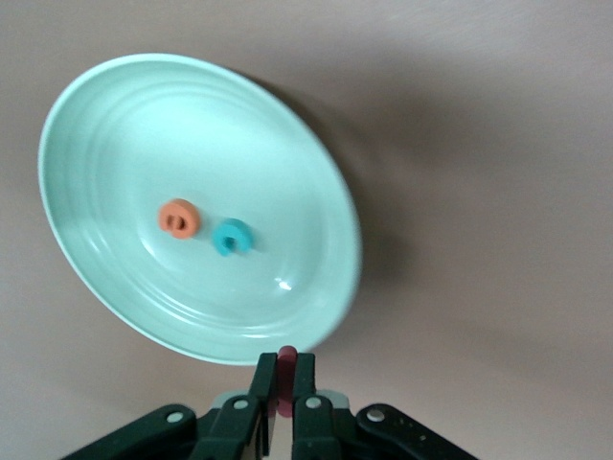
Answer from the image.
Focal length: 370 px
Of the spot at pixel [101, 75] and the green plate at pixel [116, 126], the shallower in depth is the spot at pixel [101, 75].
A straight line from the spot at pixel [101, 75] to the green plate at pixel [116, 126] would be 34mm long.
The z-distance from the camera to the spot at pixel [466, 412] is 262mm.
